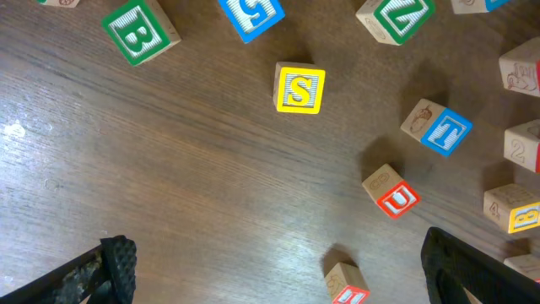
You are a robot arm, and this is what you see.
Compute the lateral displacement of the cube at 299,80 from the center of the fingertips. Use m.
0.020 m right
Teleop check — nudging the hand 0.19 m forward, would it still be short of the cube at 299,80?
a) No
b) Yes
a
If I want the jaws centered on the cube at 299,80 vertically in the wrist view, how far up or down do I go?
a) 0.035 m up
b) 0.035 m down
a
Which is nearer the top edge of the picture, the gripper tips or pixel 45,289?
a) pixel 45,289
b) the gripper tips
b
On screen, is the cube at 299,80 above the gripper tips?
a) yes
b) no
a
